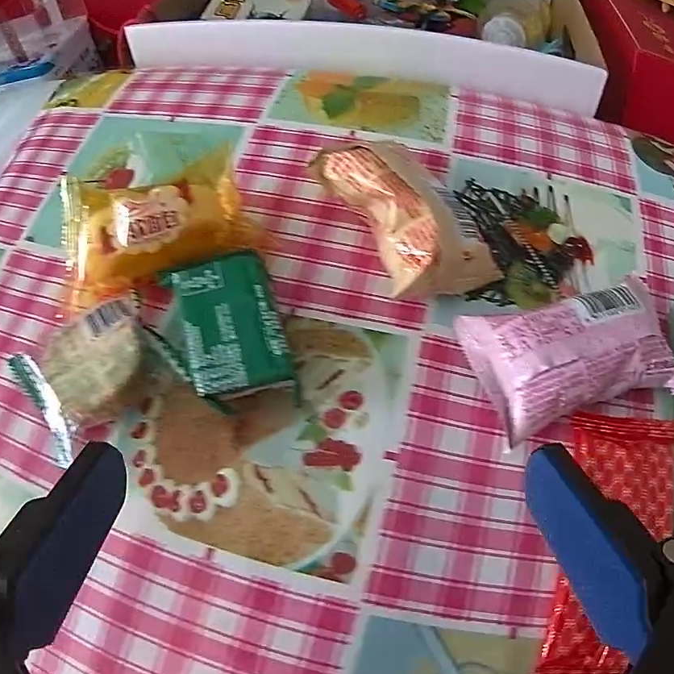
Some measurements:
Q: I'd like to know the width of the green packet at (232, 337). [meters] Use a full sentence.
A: A grasp on the green packet at (232, 337) requires a jaw opening of about 0.04 m.
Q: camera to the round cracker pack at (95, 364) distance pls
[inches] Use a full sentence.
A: The round cracker pack at (95, 364) appears at a camera distance of 8 in.
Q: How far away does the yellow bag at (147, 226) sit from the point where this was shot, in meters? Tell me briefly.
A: The yellow bag at (147, 226) sits 0.21 m from the camera.
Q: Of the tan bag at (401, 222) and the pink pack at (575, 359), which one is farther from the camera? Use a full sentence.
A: Between the pink pack at (575, 359) and the tan bag at (401, 222), the object deeper in the scene is the tan bag.
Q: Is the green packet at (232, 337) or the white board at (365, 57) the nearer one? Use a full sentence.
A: In the depth comparison of the green packet at (232, 337) and the white board at (365, 57), the closer one is the green packet.
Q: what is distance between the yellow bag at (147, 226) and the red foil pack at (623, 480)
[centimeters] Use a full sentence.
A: In the real scene, the yellow bag at (147, 226) and the red foil pack at (623, 480) are separated by 24 cm, point to point.
